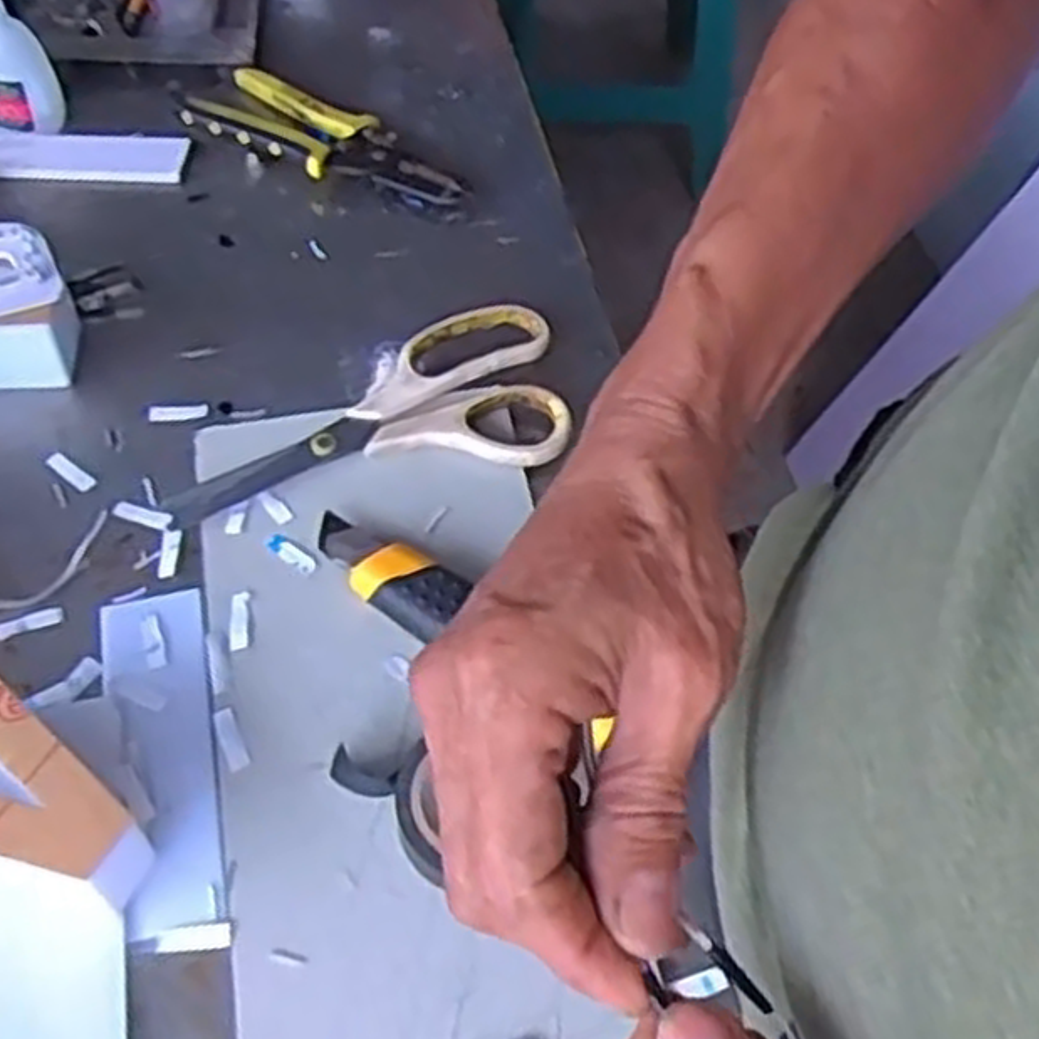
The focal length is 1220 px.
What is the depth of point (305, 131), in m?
0.649
